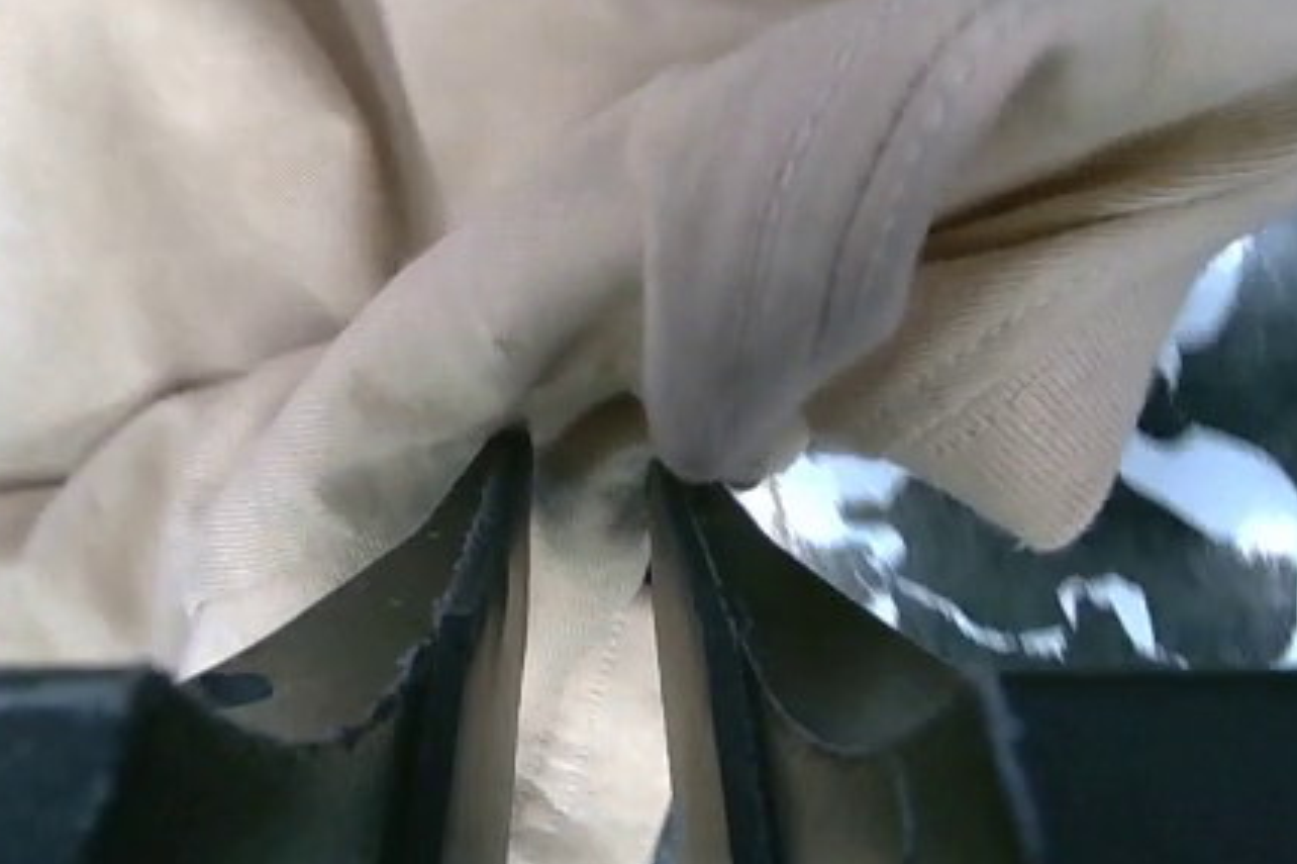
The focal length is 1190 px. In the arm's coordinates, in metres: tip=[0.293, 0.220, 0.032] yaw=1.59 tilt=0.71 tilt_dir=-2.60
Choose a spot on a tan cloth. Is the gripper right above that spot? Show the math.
Tan cloth: at (240, 40)
Spot straight below the gripper: (653, 412)
Error right in the image: about -0.061 m
Error up in the image: about 0.051 m
Image right, in the arm's axes = (cos(yaw), sin(yaw)) = (cos(1.59), sin(1.59)) = (-0.019, 1.000)
Image up, in the arm's axes = (-sin(yaw), cos(yaw)) = (-1.000, -0.019)
Move = error right * image right + error up * image up = -0.061 * (-0.019, 1.000) + 0.051 * (-1.000, -0.019) = (-0.050, -0.062) m
Goal = tip + move = (0.293, 0.220) + (-0.050, -0.062) = (0.243, 0.158) m
Length of the move = sqrt((-0.050)^2 + (-0.062)^2) = 0.080 m
Lined up (within 0.02 m)? 0.080 >= 0.02, so no
